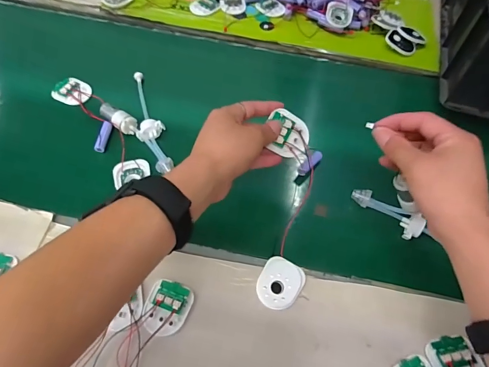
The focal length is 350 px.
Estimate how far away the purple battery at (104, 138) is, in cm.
50.8
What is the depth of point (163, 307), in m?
0.38
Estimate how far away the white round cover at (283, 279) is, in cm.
39.8
